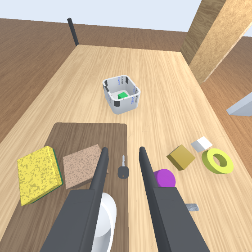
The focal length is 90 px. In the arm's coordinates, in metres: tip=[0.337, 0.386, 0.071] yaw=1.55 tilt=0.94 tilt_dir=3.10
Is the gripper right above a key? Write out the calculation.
Key: pixel (123, 170)
Going straight down, the gripper lands at: (122, 167)
Offset right in the picture ≈ 0.002 m
Offset up in the picture ≈ -0.007 m
Picture right, in the arm's axes = (cos(yaw), sin(yaw)) = (cos(1.55), sin(1.55)) = (0.021, 1.000)
Picture up, in the arm's axes = (-sin(yaw), cos(yaw)) = (-1.000, 0.021)
Move = offset right × picture right + offset up × picture up = 0.002 × (0.021, 1.000) + (-0.007) × (-1.000, 0.021) = (0.007, 0.002) m
New position = tip + move = (0.337, 0.386) + (0.007, 0.002) = (0.344, 0.388) m
Length of the move = √(0.007² + 0.002²) = 0.007 m
Lined up (within 0.02 m)? 0.007 < 0.02, so yes
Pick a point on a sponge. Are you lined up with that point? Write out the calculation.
Sponge: pixel (38, 175)
Going straight down, the gripper lands at: (122, 167)
Offset right in the picture ≈ -0.173 m
Offset up in the picture ≈ -0.014 m
Picture right, in the arm's axes = (cos(yaw), sin(yaw)) = (cos(1.55), sin(1.55)) = (0.021, 1.000)
Picture up, in the arm's axes = (-sin(yaw), cos(yaw)) = (-1.000, 0.021)
Move = offset right × picture right + offset up × picture up = -0.173 × (0.021, 1.000) + (-0.014) × (-1.000, 0.021) = (0.010, -0.173) m
New position = tip + move = (0.337, 0.386) + (0.010, -0.173) = (0.347, 0.213) m
Length of the move = √(0.010² + (-0.173)²) = 0.173 m
Lined up (within 0.02 m)? 0.173 ≥ 0.02, so no
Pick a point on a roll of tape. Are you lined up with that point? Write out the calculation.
Roll of tape: pixel (222, 159)
Going straight down, the gripper lands at: (122, 167)
Offset right in the picture ≈ 0.256 m
Offset up in the picture ≈ 0.013 m
Picture right, in the arm's axes = (cos(yaw), sin(yaw)) = (cos(1.55), sin(1.55)) = (0.021, 1.000)
Picture up, in the arm's axes = (-sin(yaw), cos(yaw)) = (-1.000, 0.021)
Move = offset right × picture right + offset up × picture up = 0.256 × (0.021, 1.000) + 0.013 × (-1.000, 0.021) = (-0.008, 0.256) m
New position = tip + move = (0.337, 0.386) + (-0.008, 0.256) = (0.329, 0.642) m
Length of the move = √((-0.008)² + 0.256²) = 0.256 m
Lined up (within 0.02 m)? 0.256 ≥ 0.02, so no
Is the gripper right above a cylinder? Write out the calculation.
Cylinder: pixel (164, 178)
Going straight down, the gripper lands at: (122, 167)
Offset right in the picture ≈ 0.069 m
Offset up in the picture ≈ -0.028 m
Picture right, in the arm's axes = (cos(yaw), sin(yaw)) = (cos(1.55), sin(1.55)) = (0.021, 1.000)
Picture up, in the arm's axes = (-sin(yaw), cos(yaw)) = (-1.000, 0.021)
Move = offset right × picture right + offset up × picture up = 0.069 × (0.021, 1.000) + (-0.028) × (-1.000, 0.021) = (0.029, 0.068) m
New position = tip + move = (0.337, 0.386) + (0.029, 0.068) = (0.366, 0.454) m
Length of the move = √(0.029² + 0.068²) = 0.074 m
Lined up (within 0.02 m)? 0.074 ≥ 0.02, so no
